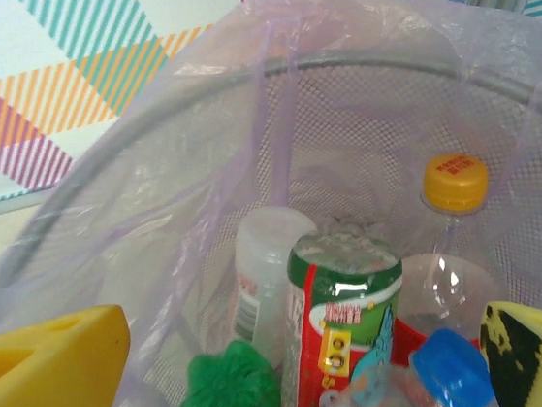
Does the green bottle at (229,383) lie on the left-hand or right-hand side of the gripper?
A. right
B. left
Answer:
B
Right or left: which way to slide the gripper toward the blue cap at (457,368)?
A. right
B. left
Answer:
A
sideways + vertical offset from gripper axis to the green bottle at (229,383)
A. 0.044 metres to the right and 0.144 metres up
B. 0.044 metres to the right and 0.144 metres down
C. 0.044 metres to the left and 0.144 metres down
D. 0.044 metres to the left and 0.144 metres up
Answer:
C
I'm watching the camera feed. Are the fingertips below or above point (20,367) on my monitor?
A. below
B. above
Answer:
B
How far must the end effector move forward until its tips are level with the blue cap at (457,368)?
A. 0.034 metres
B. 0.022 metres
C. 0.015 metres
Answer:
A
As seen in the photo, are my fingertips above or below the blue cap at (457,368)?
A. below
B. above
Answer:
B
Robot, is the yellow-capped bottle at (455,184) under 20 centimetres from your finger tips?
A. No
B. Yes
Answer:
B
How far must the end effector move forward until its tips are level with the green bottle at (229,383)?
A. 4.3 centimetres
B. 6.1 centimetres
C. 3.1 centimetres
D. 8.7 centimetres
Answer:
D
